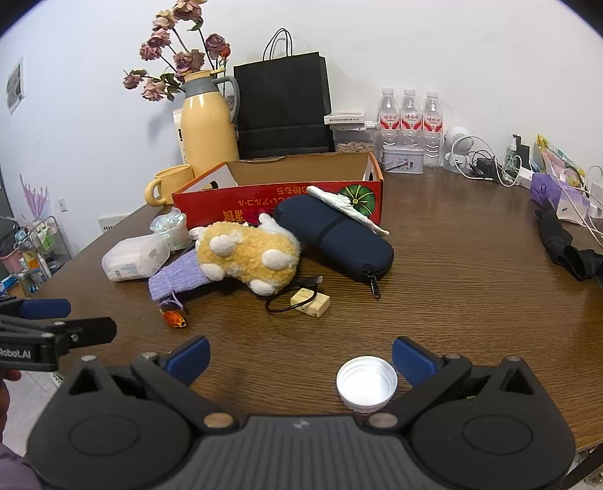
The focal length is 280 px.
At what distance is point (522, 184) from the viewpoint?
1.833 ft

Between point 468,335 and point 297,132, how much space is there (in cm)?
64.8

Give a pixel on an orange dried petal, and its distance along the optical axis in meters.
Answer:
[174,318], 0.252 meters

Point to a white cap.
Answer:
(366, 384)

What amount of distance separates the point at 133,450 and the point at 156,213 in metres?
0.638

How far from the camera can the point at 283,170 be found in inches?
23.05

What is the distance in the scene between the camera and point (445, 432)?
0.046 metres

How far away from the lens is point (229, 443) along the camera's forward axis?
47mm

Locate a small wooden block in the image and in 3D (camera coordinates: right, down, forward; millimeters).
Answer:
(310,301), at (8, 27, 255)

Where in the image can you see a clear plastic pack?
(132, 258)

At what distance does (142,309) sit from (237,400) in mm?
177

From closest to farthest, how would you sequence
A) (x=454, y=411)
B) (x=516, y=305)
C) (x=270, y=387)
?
(x=454, y=411) < (x=270, y=387) < (x=516, y=305)

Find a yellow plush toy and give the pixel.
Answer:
(248, 256)

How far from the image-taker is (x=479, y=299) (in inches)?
9.66

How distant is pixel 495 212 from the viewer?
42.2 cm

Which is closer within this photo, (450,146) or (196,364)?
(196,364)

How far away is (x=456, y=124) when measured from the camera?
642 mm

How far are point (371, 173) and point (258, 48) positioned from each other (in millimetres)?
588

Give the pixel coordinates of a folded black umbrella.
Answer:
(565, 245)

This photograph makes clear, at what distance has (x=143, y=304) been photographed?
29.3 cm

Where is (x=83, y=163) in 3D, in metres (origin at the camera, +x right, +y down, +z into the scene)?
(-1.110, -0.552, 1.014)

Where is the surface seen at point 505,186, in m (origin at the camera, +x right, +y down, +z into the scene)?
(0.521, -0.219, 0.554)

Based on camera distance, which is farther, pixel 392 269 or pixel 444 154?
pixel 444 154
